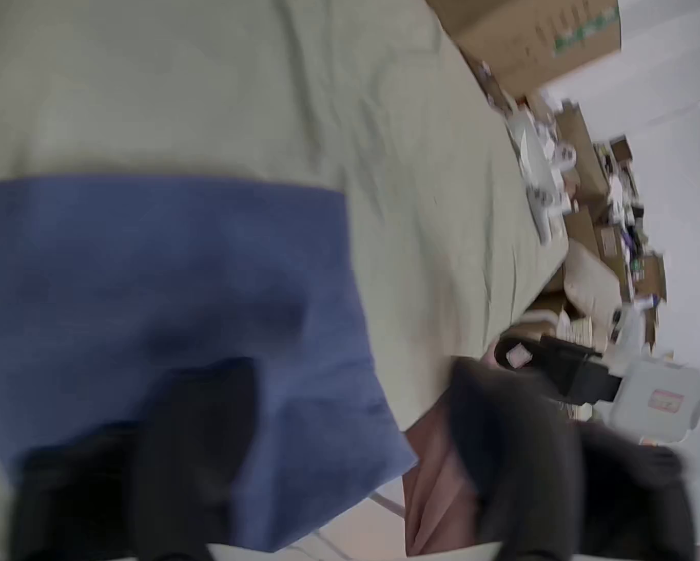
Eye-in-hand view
Query: Between the surface at x=186, y=194 and the surface at x=317, y=329, which is nearer the lens?
Result: Depth-wise, of the surface at x=317, y=329 and the surface at x=186, y=194, the nearer is the surface at x=186, y=194.
Query: How much is the distance from the surface at x=195, y=16 to the surface at x=317, y=329 (m)?
Result: Going straight from the surface at x=195, y=16 to the surface at x=317, y=329 covers 0.234 meters.
Query: Checking: how far is the surface at x=572, y=120 from the surface at x=186, y=194 (m)?
Result: Taking depth into account, the surface at x=572, y=120 and the surface at x=186, y=194 are 1.787 meters apart.
Query: Could you work out the distance between the surface at x=369, y=98 and the surface at x=156, y=59 (m)?
Result: distance from the surface at x=369, y=98 to the surface at x=156, y=59 is roughly 0.187 meters
